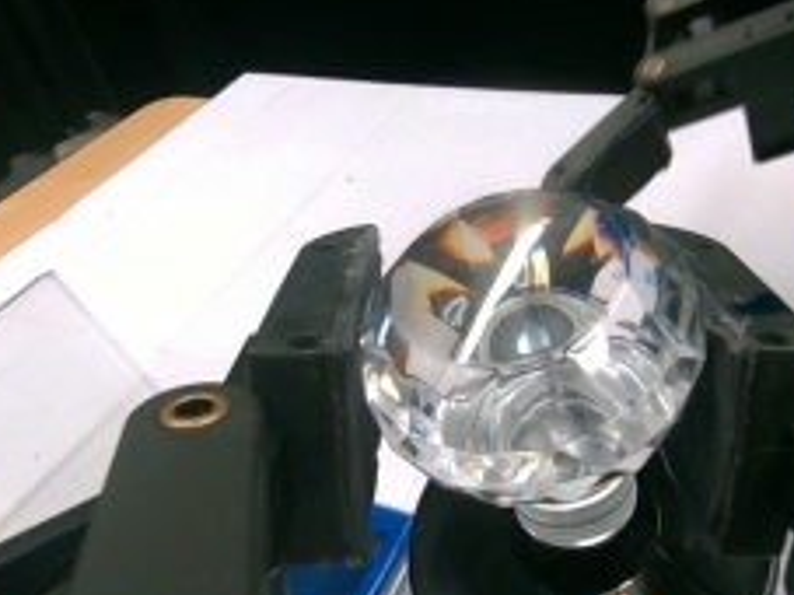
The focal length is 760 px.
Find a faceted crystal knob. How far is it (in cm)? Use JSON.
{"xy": [533, 344], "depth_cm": 8.9}
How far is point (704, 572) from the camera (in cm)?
10.9
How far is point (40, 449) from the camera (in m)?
0.234
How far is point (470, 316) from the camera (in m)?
0.092
